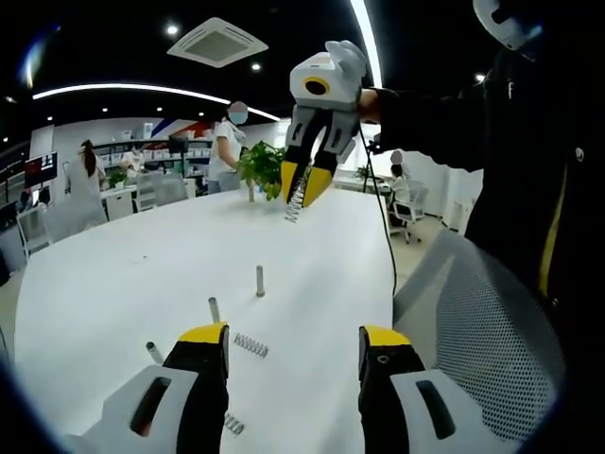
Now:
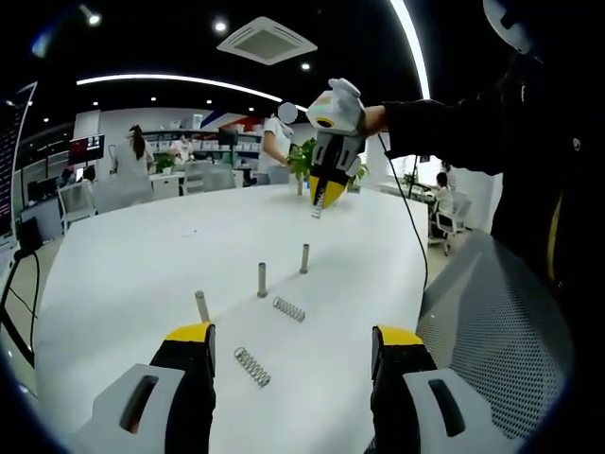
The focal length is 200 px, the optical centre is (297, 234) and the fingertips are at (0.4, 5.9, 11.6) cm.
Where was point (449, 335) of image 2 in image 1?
[428, 344]
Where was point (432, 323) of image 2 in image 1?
[407, 331]
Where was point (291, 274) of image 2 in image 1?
[249, 299]
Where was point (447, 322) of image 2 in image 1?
[424, 330]
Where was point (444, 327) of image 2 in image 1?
[422, 336]
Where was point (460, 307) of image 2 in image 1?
[437, 314]
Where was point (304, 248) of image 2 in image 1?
[258, 270]
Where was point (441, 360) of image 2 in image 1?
[426, 364]
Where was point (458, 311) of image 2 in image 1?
[436, 318]
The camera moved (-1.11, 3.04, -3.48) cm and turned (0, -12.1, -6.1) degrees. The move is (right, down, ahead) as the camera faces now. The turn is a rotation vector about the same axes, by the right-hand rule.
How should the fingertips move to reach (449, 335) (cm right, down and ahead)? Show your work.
Match in image 1: (428, 344)
Lens distortion: too large to triangulate
Depth by eye ≈ 18.9 cm
Right of the camera ≈ 21.0 cm
Down from the camera ≈ 13.9 cm
From the fingertips = (right, down, depth) - fingertips = (21.0, 13.9, 18.9) - (0.4, 5.9, 11.6) = (20.6, 8.0, 7.3) cm
Is that point where the fingertips would close? no
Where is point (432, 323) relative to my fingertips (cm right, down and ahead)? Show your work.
Match in image 1: (407, 331)
Lens distortion: too large to triangulate
Depth by eye ≈ 24.6 cm
Right of the camera ≈ 21.9 cm
Down from the camera ≈ 14.3 cm
From the fingertips = (right, down, depth) - fingertips = (21.9, 14.3, 24.6) - (0.4, 5.9, 11.6) = (21.5, 8.4, 13.0) cm
Is that point where the fingertips would close? no
